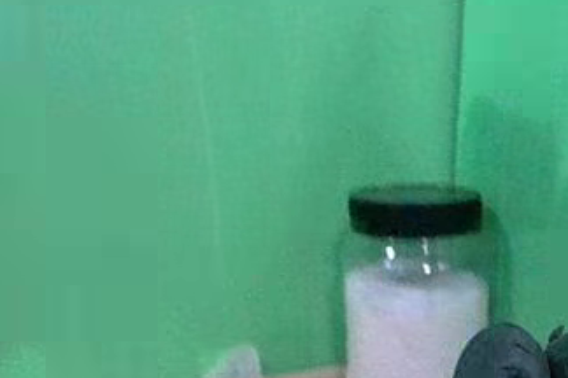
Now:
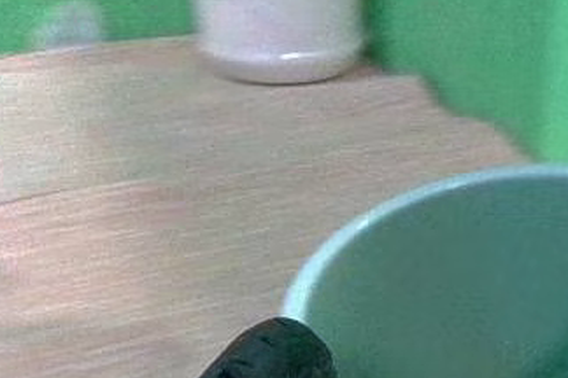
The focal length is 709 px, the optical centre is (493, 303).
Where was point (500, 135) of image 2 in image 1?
out of view
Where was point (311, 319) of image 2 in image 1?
out of view
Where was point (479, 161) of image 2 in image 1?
out of view
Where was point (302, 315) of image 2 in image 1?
out of view
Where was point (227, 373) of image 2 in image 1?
on the gripper
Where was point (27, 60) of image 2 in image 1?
out of view
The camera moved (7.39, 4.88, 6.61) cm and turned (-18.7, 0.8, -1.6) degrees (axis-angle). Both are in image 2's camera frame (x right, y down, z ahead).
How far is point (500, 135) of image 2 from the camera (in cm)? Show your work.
In image 1: out of view, so can't triangulate
Estimated depth ≈ 38.3 cm
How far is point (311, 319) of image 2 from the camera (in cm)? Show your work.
In image 1: out of view, so can't triangulate
Estimated depth ≈ 12.9 cm
